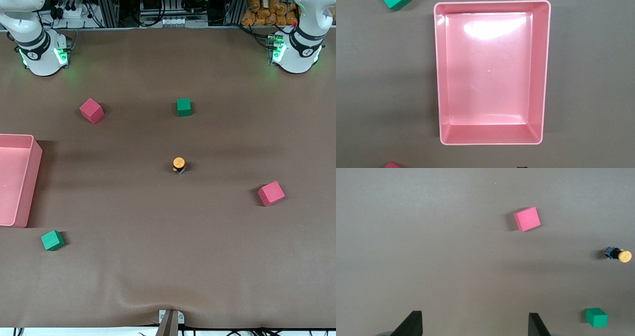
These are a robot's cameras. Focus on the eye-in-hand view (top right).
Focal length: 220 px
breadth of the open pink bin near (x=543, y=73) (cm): 24.4
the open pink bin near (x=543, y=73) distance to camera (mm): 481
